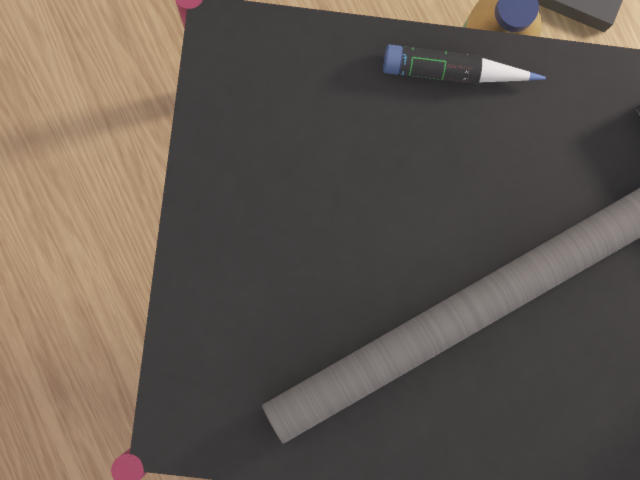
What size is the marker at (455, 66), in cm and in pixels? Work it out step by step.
Physical span ≈ 9.7 cm
Edge pixels: (384, 58), (545, 78)
Span in the image = sqrt((545 - 384)^2 + (78 - 58)^2) = 162 px
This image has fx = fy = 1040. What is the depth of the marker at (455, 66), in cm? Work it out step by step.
Depth = focal length * physical span / span in the image = 1040 * 9.7 / 162 = 62.3 cm
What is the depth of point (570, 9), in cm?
88.1
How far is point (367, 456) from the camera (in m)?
0.602
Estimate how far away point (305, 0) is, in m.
0.893
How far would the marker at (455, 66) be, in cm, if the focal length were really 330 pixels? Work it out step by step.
Depth = focal length * physical span / span in the image = 330 * 9.7 / 162 = 19.8 cm
